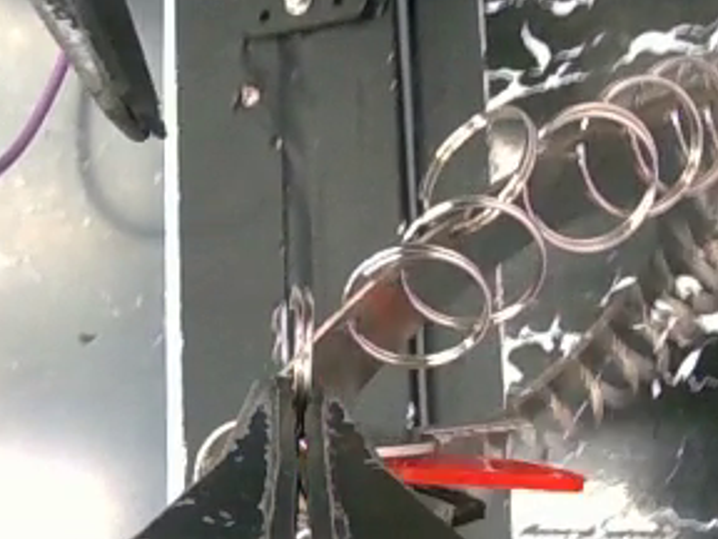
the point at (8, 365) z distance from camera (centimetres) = 53.6
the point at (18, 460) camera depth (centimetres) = 52.6
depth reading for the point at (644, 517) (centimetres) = 41.2
